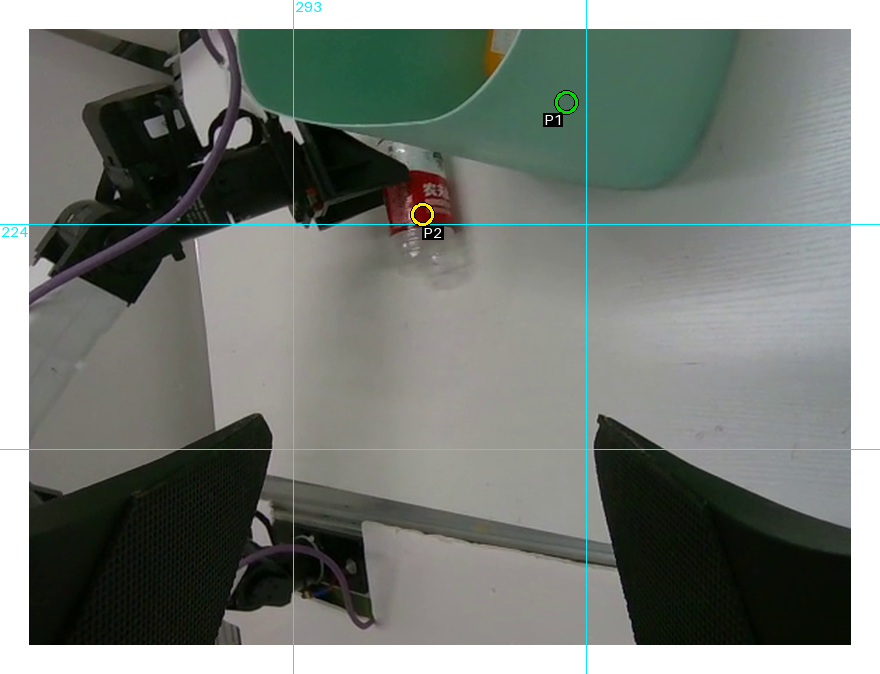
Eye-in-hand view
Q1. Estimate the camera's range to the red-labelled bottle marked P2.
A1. about 51.7 centimeters

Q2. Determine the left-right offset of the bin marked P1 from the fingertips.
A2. 5.7 centimeters to the right

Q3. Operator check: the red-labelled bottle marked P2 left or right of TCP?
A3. left

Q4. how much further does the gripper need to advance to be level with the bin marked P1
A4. about 17.0 centimeters

